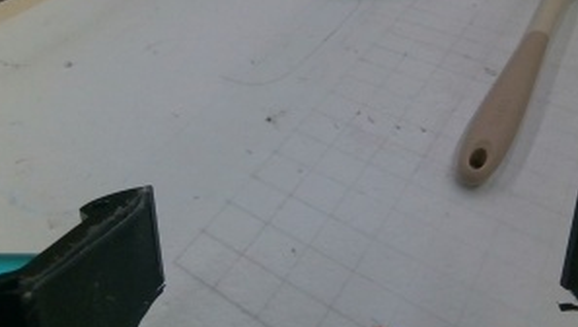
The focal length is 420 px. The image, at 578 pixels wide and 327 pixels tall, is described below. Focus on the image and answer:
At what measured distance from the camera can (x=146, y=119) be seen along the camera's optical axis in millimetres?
261

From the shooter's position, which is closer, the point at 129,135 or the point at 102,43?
the point at 129,135

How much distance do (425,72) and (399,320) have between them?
167mm

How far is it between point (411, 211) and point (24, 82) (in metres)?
0.264

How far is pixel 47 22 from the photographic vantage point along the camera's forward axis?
34.5 cm

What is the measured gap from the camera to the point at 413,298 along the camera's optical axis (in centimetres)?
17.3

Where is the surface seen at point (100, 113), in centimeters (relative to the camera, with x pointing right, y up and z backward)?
(-11.5, 3.0, -26.8)

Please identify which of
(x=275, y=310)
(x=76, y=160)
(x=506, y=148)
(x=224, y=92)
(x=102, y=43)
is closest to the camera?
(x=275, y=310)

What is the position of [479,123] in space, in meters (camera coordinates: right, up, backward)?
(0.101, 0.021, -0.217)

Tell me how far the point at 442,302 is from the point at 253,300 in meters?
0.080

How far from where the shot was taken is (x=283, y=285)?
183 mm

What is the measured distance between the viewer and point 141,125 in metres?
0.258

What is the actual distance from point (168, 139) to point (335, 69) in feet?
0.379

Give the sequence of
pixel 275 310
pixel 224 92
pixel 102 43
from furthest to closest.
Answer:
pixel 102 43, pixel 224 92, pixel 275 310

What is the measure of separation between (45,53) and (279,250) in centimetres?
23.9

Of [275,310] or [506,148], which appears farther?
[506,148]

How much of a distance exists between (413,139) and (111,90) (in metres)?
0.193

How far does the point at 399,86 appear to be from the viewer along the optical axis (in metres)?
0.264

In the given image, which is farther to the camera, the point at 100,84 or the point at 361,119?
the point at 100,84

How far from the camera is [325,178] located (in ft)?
0.724

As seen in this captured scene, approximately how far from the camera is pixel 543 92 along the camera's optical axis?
252 millimetres

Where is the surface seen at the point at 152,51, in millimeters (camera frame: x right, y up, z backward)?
(-95, 78, -308)

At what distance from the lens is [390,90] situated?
0.263 meters
